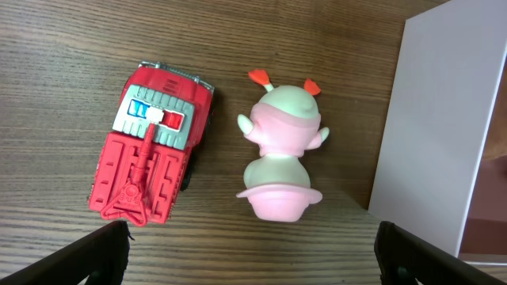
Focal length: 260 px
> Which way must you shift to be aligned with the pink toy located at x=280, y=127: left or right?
right
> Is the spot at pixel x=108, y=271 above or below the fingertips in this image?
below
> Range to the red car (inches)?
5.7
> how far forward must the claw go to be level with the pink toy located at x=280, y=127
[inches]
4.0
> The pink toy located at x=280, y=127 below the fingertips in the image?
no
